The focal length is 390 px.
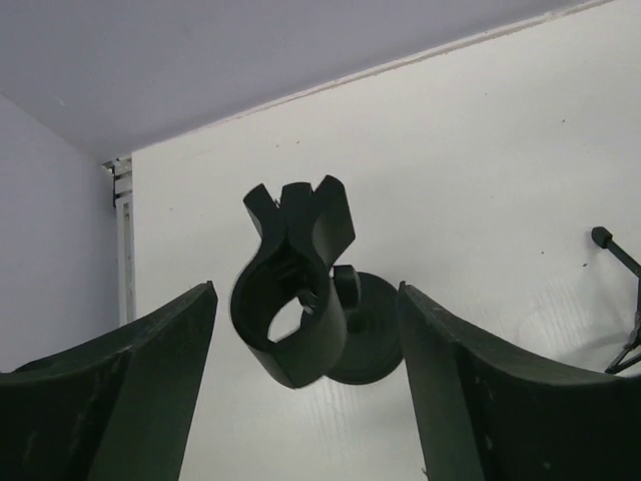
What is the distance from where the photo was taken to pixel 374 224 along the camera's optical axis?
1.409 feet

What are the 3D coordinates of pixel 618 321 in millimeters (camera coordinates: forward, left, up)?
(351, -268, -69)

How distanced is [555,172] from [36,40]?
1.777 ft

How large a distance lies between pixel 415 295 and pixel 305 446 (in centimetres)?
29.8

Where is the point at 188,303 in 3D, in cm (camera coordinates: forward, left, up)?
(12.1, 4.2, -1.8)

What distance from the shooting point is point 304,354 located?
15.3 cm

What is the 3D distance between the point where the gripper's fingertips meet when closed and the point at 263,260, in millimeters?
35

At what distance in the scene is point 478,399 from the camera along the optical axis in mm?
76

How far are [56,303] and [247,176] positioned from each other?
9.85 inches

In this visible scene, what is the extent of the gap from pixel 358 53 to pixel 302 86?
0.264 feet

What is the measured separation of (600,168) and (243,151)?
1.316ft

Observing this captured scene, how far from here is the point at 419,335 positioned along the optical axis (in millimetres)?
119

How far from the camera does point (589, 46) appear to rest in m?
0.451

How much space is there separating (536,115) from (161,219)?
0.457m

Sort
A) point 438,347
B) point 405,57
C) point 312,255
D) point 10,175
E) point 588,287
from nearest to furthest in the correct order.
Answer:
point 438,347
point 312,255
point 588,287
point 10,175
point 405,57

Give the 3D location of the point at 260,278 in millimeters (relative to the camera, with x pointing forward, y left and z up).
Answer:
(174, 28, -14)

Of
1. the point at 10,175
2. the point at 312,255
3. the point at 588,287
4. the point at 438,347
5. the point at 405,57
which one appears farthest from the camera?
the point at 405,57

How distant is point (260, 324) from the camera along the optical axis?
0.547 ft

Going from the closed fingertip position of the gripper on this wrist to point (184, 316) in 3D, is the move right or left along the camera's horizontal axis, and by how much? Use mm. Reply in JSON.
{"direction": "left", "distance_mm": 34}

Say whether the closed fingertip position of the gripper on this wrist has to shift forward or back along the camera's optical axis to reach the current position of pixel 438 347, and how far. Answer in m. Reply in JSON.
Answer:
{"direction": "back", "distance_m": 0.049}

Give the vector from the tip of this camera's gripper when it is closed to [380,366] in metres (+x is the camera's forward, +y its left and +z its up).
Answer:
(0.220, -0.060, -0.095)

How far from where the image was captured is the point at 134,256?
1.574ft

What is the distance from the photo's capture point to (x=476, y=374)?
0.076 metres

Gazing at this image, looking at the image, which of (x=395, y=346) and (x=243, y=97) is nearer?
(x=395, y=346)

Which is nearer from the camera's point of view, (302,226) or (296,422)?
(302,226)

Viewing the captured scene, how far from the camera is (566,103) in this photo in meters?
0.432

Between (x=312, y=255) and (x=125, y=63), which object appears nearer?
(x=312, y=255)
